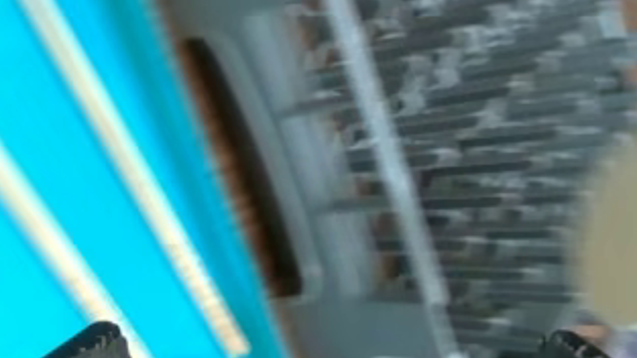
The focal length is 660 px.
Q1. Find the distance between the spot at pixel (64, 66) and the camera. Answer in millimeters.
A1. 287 mm

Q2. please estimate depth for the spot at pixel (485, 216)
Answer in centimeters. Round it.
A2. 52 cm

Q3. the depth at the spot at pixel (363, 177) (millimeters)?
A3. 316 mm

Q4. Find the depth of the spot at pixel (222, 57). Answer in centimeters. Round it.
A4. 32 cm

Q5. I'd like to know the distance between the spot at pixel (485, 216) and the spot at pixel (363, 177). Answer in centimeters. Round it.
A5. 23 cm

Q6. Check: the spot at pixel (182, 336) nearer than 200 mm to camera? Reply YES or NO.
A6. NO

